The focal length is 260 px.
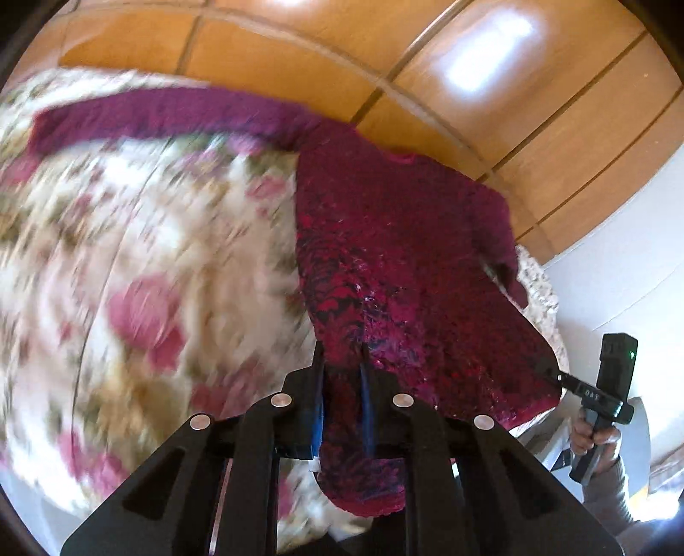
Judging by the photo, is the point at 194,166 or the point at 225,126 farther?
the point at 225,126

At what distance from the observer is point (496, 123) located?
475 millimetres

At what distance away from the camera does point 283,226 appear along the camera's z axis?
0.259 m

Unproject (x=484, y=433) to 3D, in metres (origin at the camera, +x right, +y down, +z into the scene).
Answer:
(0.042, 0.043, 0.061)

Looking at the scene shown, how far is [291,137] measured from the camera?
327 mm

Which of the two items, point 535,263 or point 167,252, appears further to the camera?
point 535,263

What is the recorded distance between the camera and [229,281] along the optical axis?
0.642ft

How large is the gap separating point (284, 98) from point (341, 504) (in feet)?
1.938

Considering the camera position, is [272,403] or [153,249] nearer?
[272,403]

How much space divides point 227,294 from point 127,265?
0.279ft

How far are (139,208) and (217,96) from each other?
0.684 ft

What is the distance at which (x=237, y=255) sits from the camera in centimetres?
21.2

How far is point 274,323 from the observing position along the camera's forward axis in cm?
20.0

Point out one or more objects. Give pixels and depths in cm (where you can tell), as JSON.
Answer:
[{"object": "bed", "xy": [141, 265], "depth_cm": 15.5}, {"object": "wooden panels", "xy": [297, 50]}, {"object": "sweater", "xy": [402, 240]}]

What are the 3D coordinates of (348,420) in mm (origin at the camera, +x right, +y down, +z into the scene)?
(3, 56, 102)

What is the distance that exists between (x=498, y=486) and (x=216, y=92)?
0.441 metres

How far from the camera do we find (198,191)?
0.219 meters

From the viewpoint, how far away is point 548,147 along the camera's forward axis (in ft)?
1.676
